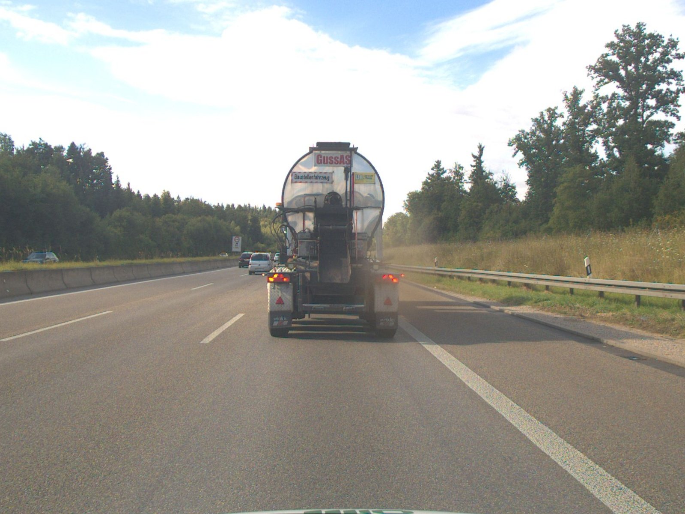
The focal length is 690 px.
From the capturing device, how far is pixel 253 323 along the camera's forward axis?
1541cm

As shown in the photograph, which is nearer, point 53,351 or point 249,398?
point 249,398

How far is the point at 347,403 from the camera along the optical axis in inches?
281

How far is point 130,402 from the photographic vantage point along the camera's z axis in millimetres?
7064

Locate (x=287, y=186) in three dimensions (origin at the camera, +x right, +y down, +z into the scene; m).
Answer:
(-1.04, -1.29, 13.16)

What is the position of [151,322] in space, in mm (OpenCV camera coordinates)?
(-4224, 1384, 15213)

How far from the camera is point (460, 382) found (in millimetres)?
8383

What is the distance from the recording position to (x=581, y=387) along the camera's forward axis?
8338 mm

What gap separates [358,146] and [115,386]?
22.3 feet

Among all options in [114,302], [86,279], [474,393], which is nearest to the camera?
[474,393]

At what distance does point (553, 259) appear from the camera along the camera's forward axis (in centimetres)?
2945

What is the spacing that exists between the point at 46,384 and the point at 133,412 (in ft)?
6.29

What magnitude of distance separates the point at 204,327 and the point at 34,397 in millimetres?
7208

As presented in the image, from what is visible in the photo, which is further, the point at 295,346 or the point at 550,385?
the point at 295,346

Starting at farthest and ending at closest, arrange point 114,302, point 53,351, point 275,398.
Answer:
1. point 114,302
2. point 53,351
3. point 275,398

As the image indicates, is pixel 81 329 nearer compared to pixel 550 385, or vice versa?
pixel 550 385

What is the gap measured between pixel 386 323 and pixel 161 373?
15.9ft

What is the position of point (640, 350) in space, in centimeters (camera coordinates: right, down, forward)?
(501, 150, 1178)

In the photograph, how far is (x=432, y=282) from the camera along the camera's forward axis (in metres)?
35.8

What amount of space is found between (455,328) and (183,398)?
8.52 meters

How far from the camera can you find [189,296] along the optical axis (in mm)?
24396

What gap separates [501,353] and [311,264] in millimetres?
3676

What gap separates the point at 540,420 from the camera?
6568 millimetres
